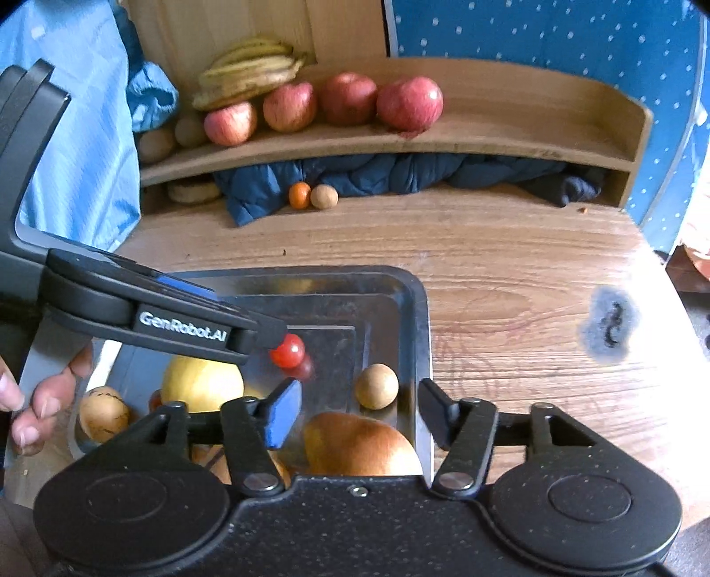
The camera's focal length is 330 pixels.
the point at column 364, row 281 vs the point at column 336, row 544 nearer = the point at column 336, row 544
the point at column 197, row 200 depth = 385 millimeters
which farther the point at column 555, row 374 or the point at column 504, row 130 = the point at column 504, row 130
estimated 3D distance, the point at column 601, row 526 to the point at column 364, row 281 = 238 millimeters
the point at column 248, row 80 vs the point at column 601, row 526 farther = the point at column 248, row 80
